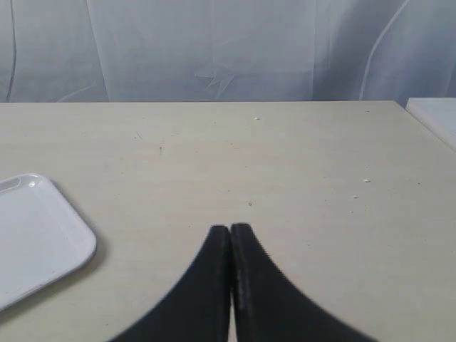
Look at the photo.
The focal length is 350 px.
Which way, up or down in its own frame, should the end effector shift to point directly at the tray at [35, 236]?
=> Down
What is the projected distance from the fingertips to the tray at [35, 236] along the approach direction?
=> About 22.1 centimetres
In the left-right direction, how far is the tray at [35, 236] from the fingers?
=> 19.9 centimetres to the left
